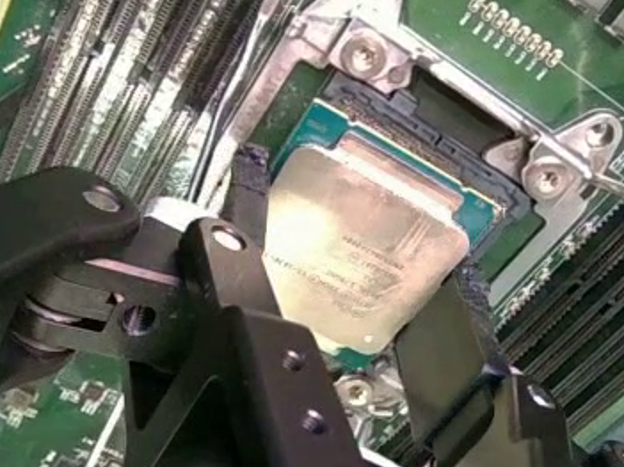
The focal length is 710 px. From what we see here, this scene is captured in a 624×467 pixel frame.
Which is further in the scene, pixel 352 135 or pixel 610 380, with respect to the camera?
pixel 610 380

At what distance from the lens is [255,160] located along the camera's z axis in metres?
0.145

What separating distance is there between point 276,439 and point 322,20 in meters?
0.093

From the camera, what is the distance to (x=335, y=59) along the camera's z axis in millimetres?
139

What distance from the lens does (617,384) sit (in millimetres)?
179

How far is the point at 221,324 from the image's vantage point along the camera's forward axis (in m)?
0.089

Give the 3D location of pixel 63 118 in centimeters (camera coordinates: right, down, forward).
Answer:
(-5.2, -2.4, 14.8)

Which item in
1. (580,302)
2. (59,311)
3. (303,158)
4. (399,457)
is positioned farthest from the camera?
(399,457)

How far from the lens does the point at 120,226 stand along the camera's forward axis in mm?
103

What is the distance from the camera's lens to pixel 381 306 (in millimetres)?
154

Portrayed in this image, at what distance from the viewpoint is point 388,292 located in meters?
0.153

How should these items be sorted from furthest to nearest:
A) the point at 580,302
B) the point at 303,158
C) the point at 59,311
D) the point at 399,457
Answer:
the point at 399,457, the point at 580,302, the point at 303,158, the point at 59,311

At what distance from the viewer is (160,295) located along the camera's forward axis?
0.103 m

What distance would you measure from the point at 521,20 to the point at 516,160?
0.028m

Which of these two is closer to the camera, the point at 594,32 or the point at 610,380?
the point at 594,32

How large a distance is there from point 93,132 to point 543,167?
0.306ft

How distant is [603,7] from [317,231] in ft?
0.224

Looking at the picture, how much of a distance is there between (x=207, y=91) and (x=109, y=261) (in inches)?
2.23

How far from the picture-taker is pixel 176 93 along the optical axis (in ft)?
0.479

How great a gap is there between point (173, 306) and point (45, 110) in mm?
66

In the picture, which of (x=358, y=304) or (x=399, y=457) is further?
(x=399, y=457)

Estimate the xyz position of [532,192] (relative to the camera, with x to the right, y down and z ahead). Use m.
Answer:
(0.046, -0.008, 0.150)

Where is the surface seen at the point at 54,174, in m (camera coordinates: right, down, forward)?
(-0.038, -0.009, 0.104)
